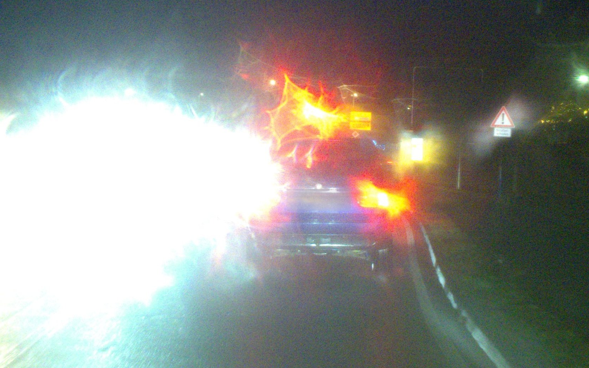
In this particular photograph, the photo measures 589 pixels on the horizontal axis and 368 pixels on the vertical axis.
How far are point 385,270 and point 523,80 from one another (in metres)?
29.5

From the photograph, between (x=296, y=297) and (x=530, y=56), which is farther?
(x=530, y=56)

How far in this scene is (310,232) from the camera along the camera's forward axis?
13773 millimetres

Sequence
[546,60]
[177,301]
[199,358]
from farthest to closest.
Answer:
[546,60], [177,301], [199,358]

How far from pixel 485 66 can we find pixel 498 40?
412 inches

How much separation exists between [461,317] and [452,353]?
5.83 feet

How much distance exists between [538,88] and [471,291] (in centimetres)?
3034

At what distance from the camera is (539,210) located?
4206cm

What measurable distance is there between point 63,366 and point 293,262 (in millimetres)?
5697

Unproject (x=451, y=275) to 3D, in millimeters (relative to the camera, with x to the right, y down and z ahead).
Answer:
(1792, 1034, 13910)

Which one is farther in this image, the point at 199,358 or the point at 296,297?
the point at 296,297

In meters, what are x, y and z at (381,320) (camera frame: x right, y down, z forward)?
(0.80, 1.24, 11.17)

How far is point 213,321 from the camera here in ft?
36.5

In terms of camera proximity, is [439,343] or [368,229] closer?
[439,343]

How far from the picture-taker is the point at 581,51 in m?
41.5

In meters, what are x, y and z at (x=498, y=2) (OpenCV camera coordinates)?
(7.04, -6.23, 41.90)

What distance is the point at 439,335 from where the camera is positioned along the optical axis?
10445 millimetres

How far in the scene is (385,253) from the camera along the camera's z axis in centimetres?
1381

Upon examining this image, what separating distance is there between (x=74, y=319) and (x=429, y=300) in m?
3.87

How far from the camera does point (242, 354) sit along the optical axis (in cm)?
945

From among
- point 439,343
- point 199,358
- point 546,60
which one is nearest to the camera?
point 199,358

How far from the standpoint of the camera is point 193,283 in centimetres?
1403

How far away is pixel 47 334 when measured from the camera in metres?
9.95
